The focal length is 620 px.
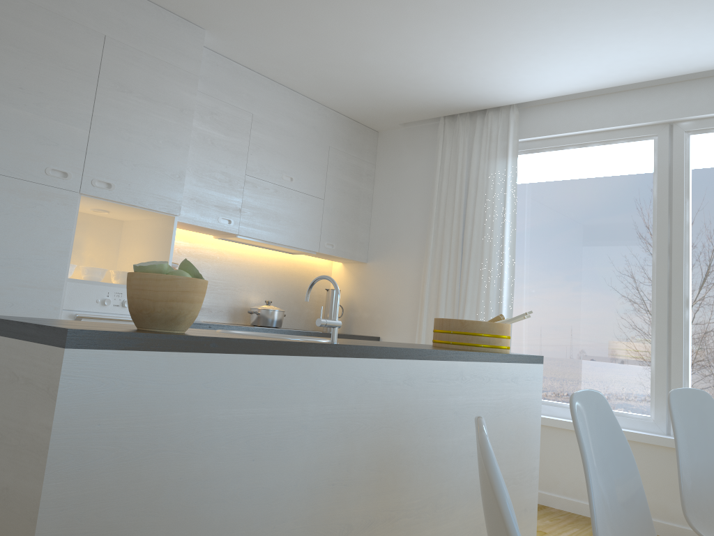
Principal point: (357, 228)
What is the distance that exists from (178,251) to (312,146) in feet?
4.19

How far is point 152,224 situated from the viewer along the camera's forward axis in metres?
3.70

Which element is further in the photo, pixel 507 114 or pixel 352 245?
pixel 352 245

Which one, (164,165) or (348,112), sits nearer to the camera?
(164,165)

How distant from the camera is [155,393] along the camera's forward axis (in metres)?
1.40

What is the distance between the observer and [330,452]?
1841mm

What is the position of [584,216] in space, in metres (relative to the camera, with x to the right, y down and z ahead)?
(1.55, -0.09, 4.20)

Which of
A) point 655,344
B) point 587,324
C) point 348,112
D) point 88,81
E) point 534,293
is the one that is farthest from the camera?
point 348,112

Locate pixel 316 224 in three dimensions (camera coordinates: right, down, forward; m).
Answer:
(-0.31, -0.04, 4.75)

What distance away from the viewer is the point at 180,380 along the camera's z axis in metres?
1.45

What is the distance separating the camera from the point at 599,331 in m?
4.00

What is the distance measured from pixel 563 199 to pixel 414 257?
1228mm

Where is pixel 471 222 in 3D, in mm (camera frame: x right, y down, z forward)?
(840, -44, 4548)

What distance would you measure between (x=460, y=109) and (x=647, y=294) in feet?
6.11

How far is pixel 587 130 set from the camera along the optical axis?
4198 mm

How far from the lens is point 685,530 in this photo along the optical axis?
3421mm

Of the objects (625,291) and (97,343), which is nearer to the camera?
(97,343)

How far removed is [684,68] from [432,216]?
1954mm

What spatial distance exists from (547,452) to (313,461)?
106 inches

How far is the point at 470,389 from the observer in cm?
249

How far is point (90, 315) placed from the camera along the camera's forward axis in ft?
10.3

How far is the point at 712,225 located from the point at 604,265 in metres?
0.67

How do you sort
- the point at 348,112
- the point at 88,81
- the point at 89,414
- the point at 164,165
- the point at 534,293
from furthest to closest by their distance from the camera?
the point at 348,112 > the point at 534,293 > the point at 164,165 > the point at 88,81 > the point at 89,414
